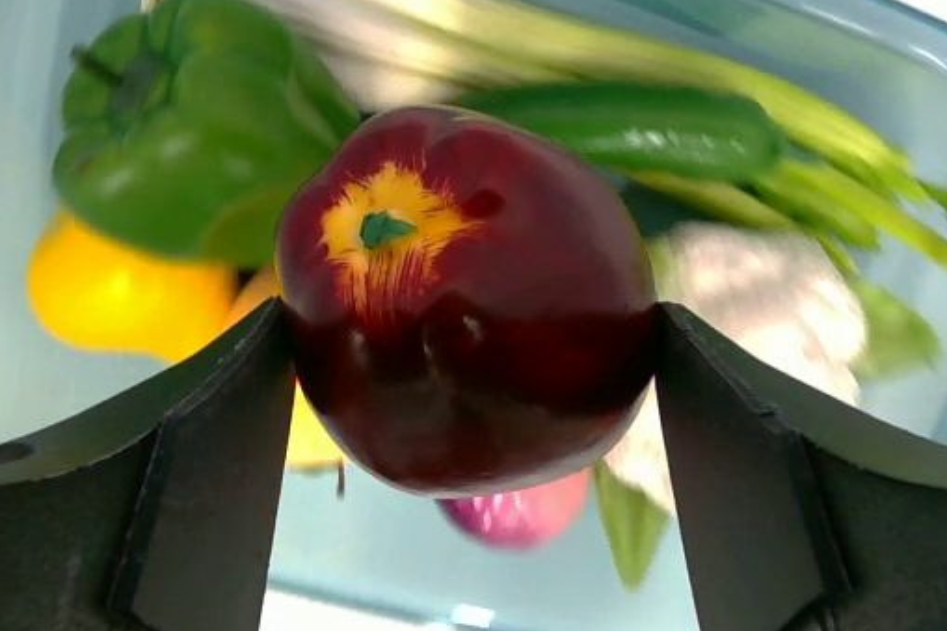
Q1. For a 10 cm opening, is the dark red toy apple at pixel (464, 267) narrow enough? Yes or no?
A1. yes

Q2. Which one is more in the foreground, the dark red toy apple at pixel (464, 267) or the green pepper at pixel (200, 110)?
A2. the dark red toy apple

